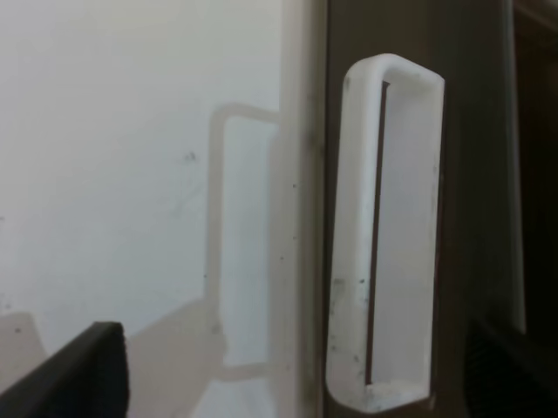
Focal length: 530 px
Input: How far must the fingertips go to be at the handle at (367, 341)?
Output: 1.2 inches
